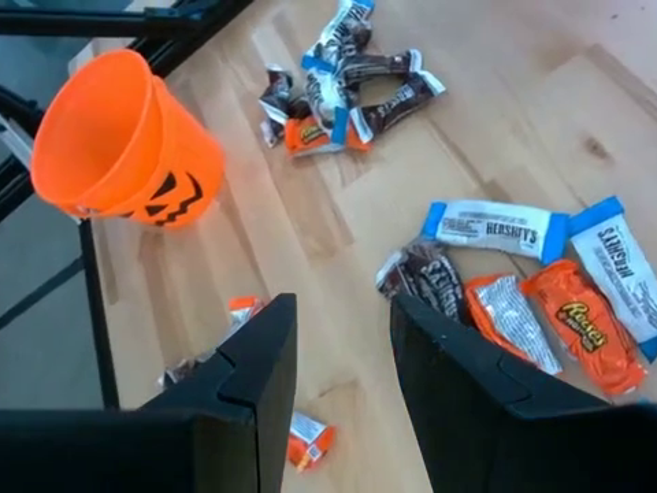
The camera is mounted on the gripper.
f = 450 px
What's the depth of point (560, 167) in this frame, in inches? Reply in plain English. Point (560, 167) is at a depth of 11.9 in.
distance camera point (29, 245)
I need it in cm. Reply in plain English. The depth of point (29, 245) is 220.4 cm.
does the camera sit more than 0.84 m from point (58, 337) yes
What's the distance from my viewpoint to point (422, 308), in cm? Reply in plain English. Point (422, 308) has a depth from the camera of 9.6 cm.
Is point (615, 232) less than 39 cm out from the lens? yes
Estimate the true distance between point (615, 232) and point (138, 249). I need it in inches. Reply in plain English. A string stretched from point (615, 232) to point (138, 249) would measure 16.7 in.
